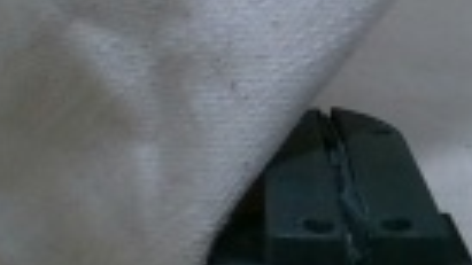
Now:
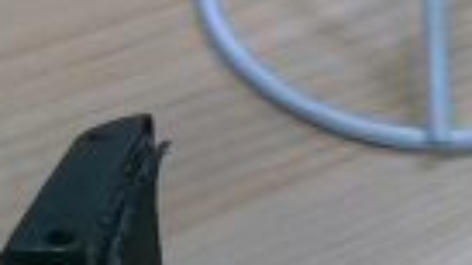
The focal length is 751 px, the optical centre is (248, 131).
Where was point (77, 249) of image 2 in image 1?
on the gripper
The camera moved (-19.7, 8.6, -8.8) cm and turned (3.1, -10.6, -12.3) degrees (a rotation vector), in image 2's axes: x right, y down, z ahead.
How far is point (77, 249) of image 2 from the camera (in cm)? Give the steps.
Same point in image 1: it moves with the camera, so can't triangulate
Estimated depth ≈ 7.2 cm
